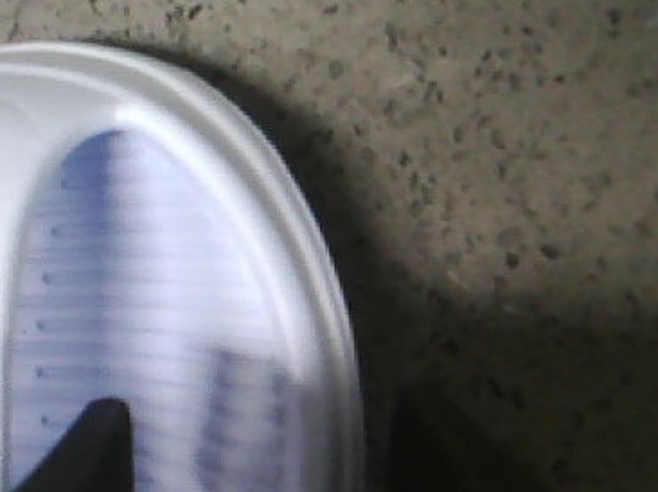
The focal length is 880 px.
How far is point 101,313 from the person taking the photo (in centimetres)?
13.8

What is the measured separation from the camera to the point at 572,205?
13.7cm

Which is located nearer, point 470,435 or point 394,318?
point 470,435

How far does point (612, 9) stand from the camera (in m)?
0.136

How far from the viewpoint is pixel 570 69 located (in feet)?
0.451

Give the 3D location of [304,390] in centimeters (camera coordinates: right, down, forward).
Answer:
(-0.3, 2.0, 12.3)

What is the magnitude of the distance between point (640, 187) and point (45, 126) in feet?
0.295

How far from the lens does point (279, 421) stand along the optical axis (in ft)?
0.416

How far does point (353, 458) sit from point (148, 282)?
0.136 ft

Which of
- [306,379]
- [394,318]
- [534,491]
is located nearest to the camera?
[534,491]

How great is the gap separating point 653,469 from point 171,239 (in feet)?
0.257

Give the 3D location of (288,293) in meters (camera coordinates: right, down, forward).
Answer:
(-0.006, 0.007, 0.124)

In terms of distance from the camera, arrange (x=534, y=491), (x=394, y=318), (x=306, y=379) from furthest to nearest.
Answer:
(x=394, y=318) → (x=306, y=379) → (x=534, y=491)

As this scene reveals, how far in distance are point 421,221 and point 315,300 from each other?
29 mm

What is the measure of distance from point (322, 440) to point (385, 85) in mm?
60

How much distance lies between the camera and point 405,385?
0.145 meters

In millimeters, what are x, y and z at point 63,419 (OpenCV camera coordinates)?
(-41, 27, 135)

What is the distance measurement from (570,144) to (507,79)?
0.014 metres

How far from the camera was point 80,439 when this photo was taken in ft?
0.323

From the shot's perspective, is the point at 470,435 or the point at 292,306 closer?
the point at 470,435

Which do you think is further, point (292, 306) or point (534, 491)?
point (292, 306)

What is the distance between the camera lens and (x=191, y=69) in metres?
0.161

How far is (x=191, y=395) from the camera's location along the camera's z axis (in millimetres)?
135
